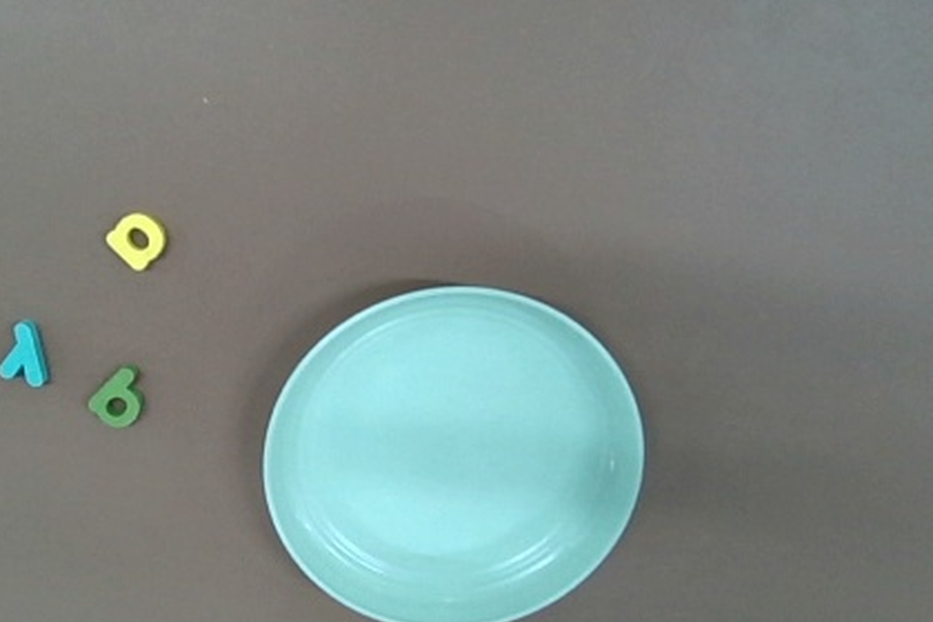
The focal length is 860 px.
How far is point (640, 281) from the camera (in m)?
0.44
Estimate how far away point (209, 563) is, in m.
0.49
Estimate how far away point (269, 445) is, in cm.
44.0
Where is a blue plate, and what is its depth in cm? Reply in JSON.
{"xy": [456, 445], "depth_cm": 46.7}
